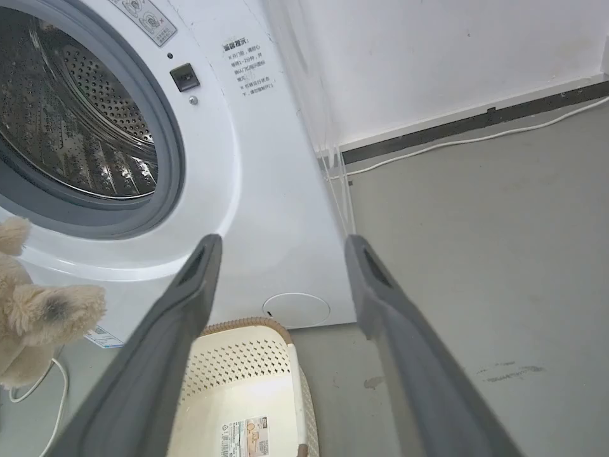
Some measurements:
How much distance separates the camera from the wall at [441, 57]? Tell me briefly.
The depth is 747 millimeters.
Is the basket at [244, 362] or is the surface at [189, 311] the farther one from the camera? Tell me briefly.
the basket at [244, 362]
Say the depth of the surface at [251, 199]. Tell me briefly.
I'd estimate 363 millimeters.
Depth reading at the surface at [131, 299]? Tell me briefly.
The depth is 522 millimeters.
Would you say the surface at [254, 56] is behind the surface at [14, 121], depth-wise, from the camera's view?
nope
